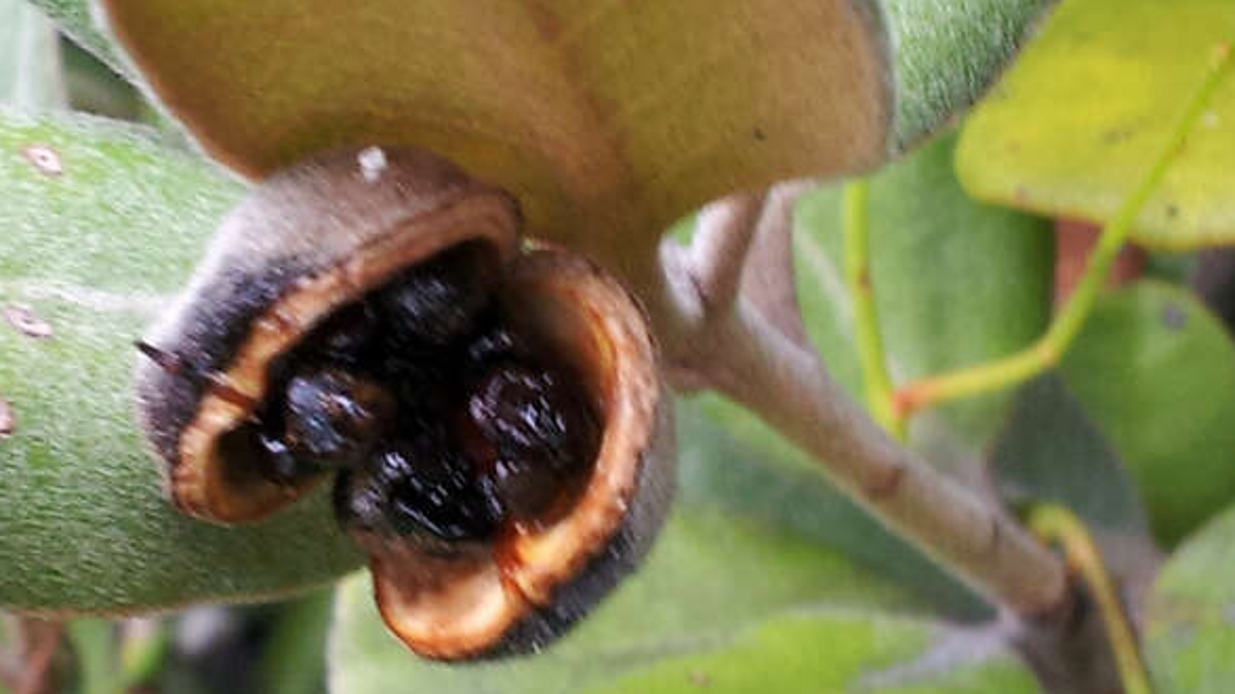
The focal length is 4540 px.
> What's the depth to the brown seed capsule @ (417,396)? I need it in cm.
18.7 centimetres
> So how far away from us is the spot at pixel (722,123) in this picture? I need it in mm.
188 millimetres
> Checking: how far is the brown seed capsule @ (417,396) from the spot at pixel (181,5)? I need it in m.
0.020 metres
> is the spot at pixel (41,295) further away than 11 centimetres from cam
yes
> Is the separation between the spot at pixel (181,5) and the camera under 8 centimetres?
no
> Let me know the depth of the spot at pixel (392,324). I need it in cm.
18.6 centimetres
